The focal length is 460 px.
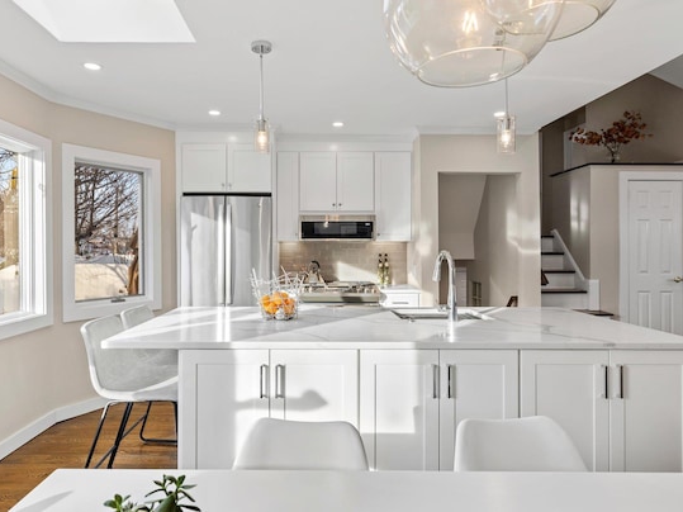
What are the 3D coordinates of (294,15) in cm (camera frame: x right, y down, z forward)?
(-25, -124, 236)

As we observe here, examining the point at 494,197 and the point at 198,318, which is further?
the point at 494,197

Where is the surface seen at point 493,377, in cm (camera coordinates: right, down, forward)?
(69, 55, 213)

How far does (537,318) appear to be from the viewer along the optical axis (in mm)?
2714

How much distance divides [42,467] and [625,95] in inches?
273

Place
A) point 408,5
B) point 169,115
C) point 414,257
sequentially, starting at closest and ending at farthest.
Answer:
point 408,5, point 169,115, point 414,257

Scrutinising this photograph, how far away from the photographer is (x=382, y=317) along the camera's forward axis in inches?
107

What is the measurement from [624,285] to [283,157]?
13.0 feet

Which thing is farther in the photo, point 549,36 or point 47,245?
point 47,245

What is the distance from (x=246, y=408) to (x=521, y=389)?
1.26 metres

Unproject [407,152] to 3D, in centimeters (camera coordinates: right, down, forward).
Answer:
(71, -112, 501)

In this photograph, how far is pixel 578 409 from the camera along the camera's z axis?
2136 mm

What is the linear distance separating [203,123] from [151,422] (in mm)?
2726

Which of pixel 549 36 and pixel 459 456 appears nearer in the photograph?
pixel 549 36

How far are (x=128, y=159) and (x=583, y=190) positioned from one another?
15.7ft

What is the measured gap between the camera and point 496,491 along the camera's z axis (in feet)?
3.38

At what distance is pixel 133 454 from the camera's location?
2.87 metres

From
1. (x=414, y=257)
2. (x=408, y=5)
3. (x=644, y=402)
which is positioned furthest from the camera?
(x=414, y=257)

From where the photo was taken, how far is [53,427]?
337 cm

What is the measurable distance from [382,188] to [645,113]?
3446mm

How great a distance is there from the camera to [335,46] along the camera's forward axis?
2.74 m

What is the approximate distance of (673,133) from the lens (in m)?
5.44

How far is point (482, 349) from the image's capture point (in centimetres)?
212
